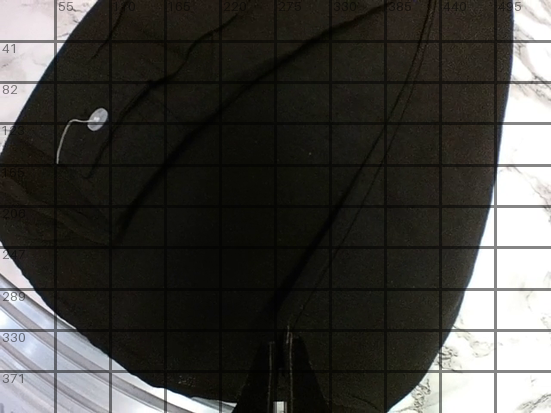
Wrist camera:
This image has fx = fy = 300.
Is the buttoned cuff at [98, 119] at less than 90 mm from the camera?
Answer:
No.
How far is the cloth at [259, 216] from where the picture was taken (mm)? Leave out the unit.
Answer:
132
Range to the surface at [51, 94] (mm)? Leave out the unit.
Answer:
123
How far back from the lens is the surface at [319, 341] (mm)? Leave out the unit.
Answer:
130
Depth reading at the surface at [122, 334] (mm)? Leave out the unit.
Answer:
123
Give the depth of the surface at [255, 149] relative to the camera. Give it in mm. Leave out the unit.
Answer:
133
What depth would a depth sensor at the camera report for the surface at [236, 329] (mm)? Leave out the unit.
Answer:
128
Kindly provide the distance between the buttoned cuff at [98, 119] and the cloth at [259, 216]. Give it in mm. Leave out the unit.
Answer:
90
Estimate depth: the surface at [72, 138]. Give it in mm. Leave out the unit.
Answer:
119
